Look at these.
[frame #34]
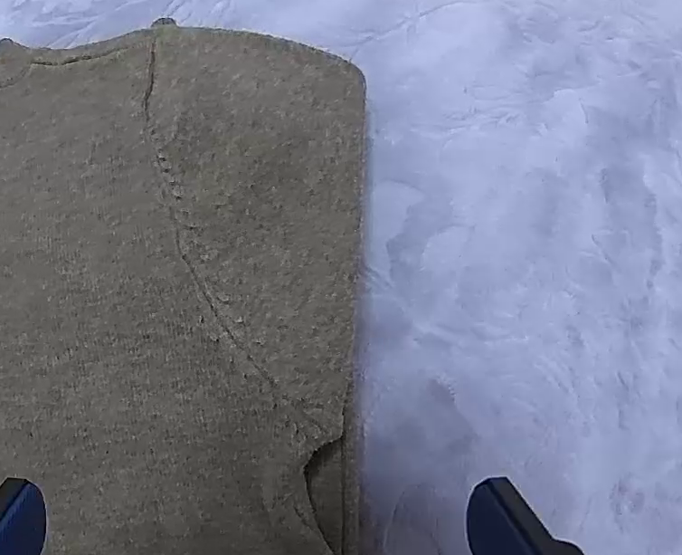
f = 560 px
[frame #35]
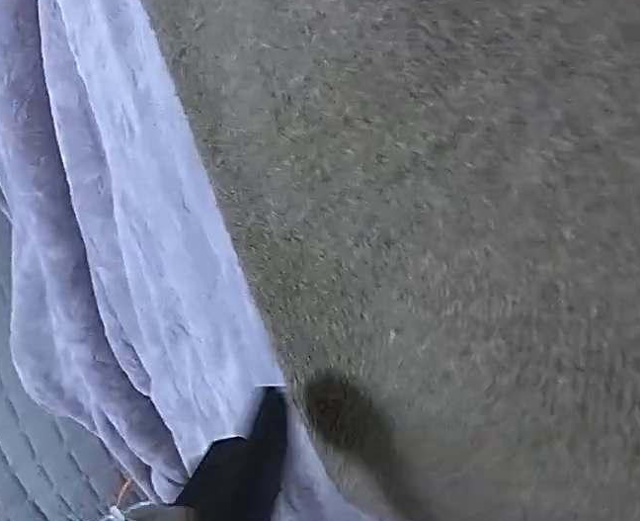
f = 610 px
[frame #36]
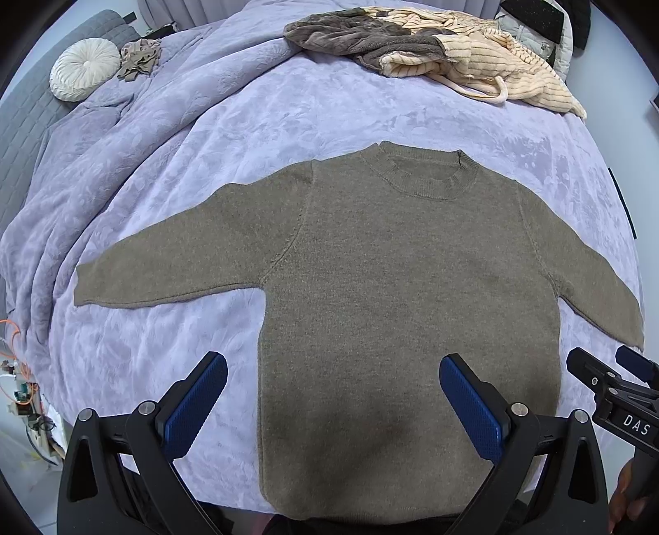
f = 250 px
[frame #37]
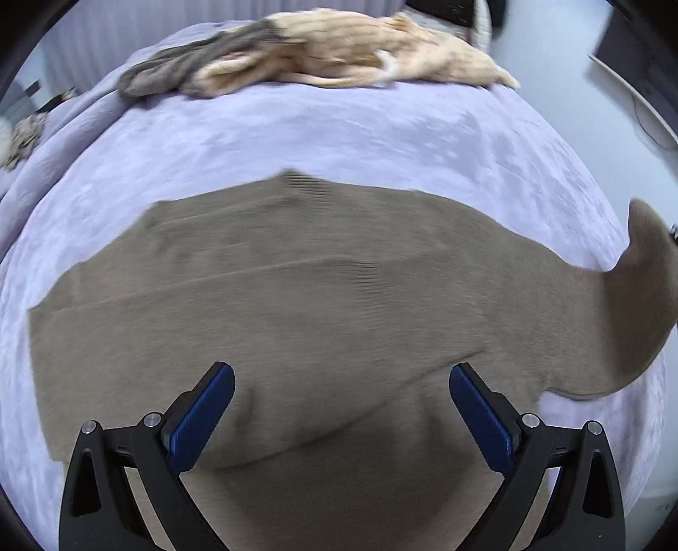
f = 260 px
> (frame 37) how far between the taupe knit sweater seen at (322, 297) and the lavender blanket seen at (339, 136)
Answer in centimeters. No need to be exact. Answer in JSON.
{"estimate_cm": 16}
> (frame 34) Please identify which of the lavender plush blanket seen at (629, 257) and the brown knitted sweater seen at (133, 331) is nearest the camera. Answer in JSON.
{"estimate": "brown knitted sweater"}
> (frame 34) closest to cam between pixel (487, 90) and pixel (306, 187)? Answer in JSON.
{"estimate": "pixel (306, 187)"}
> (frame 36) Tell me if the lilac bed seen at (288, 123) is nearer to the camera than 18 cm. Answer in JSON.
{"estimate": false}
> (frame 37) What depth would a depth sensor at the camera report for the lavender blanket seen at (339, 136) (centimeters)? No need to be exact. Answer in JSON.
{"estimate_cm": 23}
